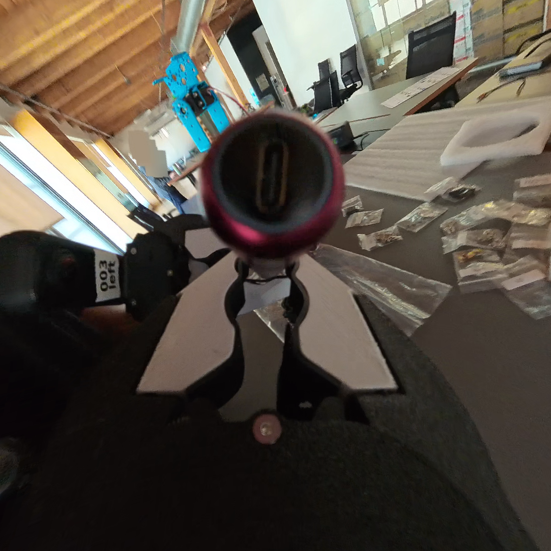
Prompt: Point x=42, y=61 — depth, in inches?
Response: ~135.6 in

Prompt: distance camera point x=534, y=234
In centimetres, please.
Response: ~26.4 cm

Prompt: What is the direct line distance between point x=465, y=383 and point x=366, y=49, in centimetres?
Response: ~599.6 cm

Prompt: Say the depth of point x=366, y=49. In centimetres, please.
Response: ~433.3 cm

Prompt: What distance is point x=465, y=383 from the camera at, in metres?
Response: ~0.214 m

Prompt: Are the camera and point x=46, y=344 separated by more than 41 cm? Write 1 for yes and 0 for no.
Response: 0

